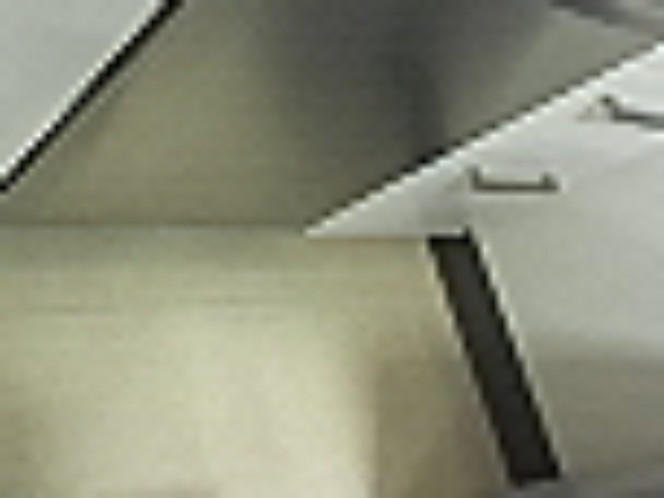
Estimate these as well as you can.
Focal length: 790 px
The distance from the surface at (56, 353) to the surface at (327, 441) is 0.53 meters.
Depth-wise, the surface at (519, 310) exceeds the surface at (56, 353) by 0.49 meters.
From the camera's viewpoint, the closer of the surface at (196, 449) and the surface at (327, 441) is the surface at (196, 449).
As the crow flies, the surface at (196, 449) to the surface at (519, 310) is 0.70 meters.
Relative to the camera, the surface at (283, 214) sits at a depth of 1.25 meters.
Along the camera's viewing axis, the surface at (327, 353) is 1.49 meters out.
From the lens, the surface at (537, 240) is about 1.55 meters away.
